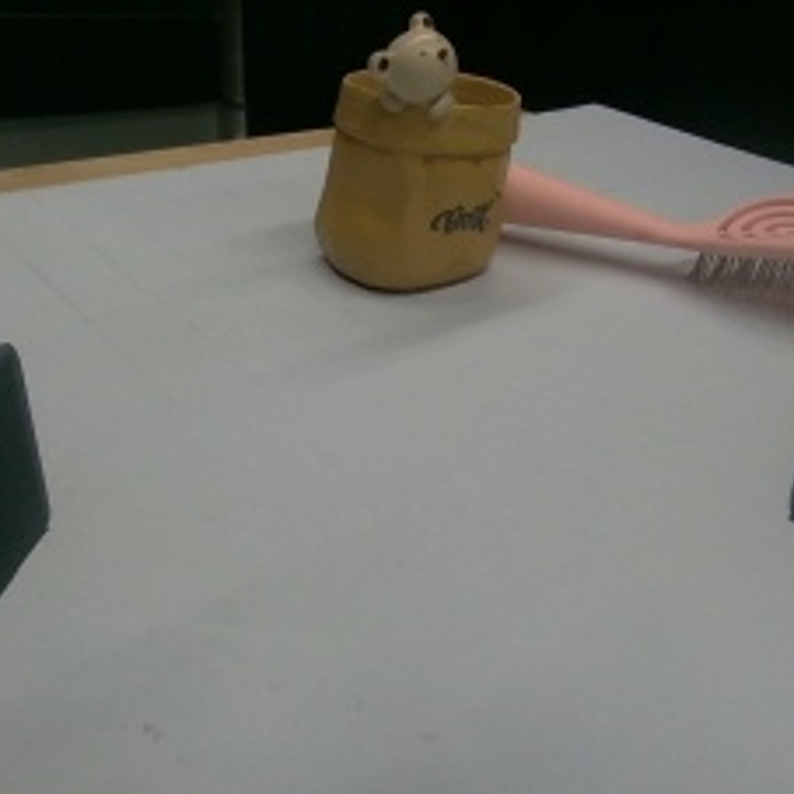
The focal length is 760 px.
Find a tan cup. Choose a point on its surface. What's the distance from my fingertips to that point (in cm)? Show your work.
Where the fingertips would meet: at (416, 388), depth ~ 10.8 cm
Tan cup: at (414, 180), depth ~ 30.0 cm
Ahead = object depth - fingertip depth = 30.0 - 10.8 = 19.2 cm
Right of the fingertips ~ 0.8 cm
Down from the fingertips ~ -9.1 cm
Distance = sqrt(ahead**2 + right**2 + down**2) = sqrt(19.2**2 + 0.8**2 + (-9.1)**2) = 21.3 cm
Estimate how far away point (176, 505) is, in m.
0.208
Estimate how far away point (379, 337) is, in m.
0.297
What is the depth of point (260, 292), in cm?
32.0
